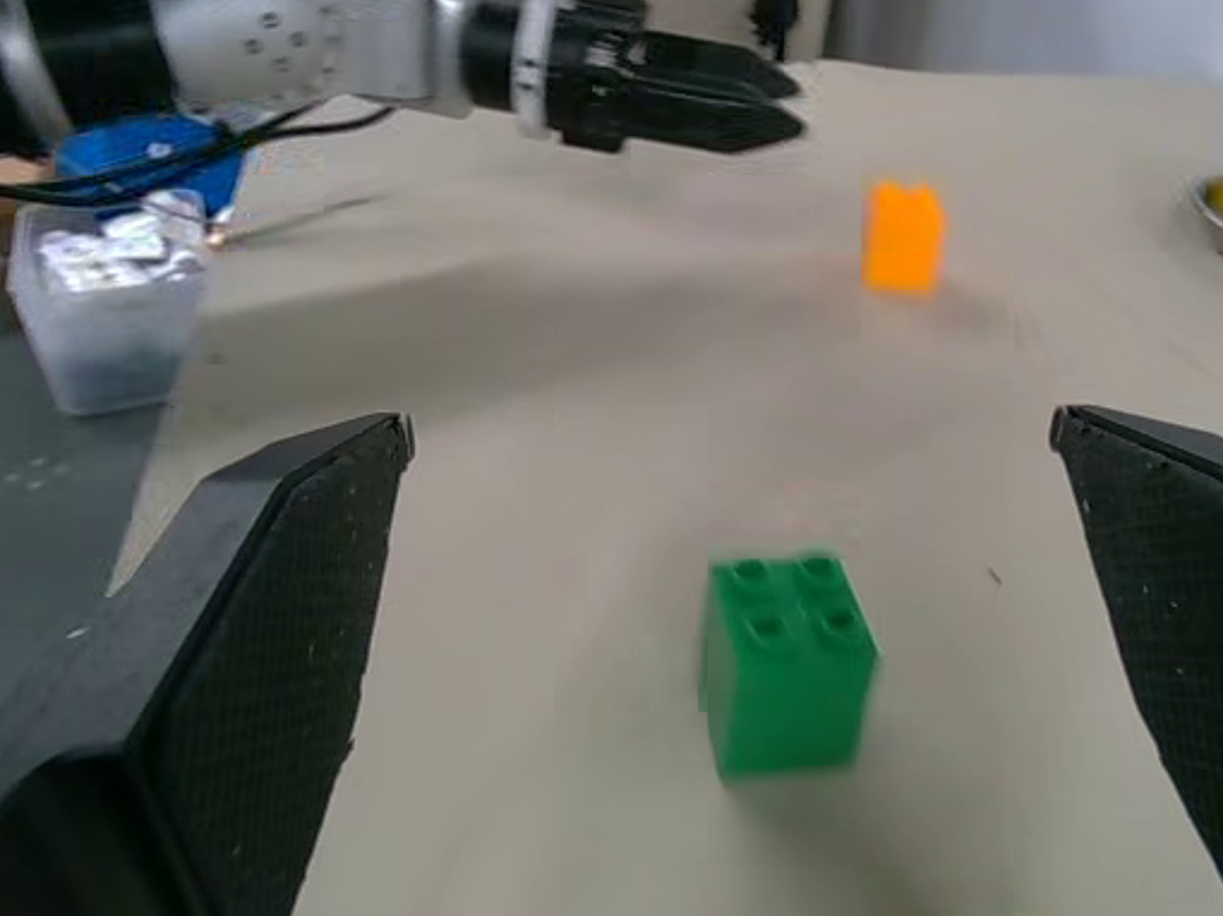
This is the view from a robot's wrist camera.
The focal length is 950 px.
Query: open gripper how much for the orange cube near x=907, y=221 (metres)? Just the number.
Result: 0.034
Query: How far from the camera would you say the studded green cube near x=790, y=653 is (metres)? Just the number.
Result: 0.201
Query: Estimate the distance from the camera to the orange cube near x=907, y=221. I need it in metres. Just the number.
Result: 0.419
